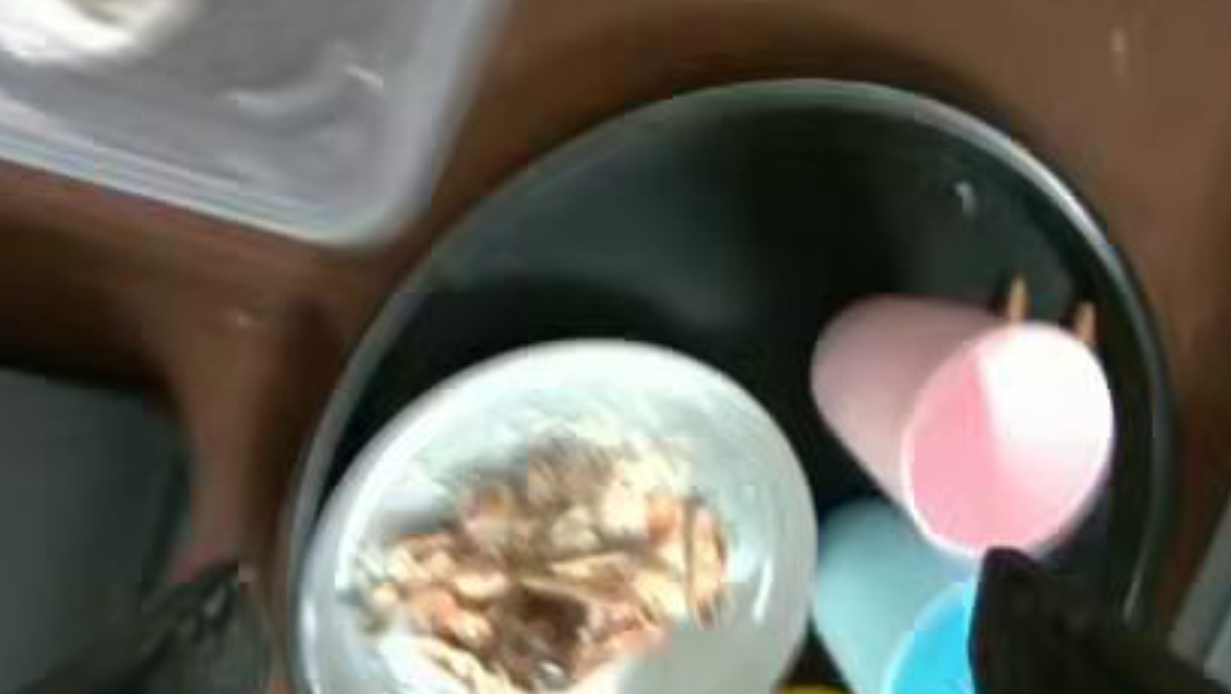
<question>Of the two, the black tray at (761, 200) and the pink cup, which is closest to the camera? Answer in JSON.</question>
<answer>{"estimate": "pink cup"}</answer>
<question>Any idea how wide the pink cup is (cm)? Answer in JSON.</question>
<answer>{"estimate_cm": 10.2}</answer>
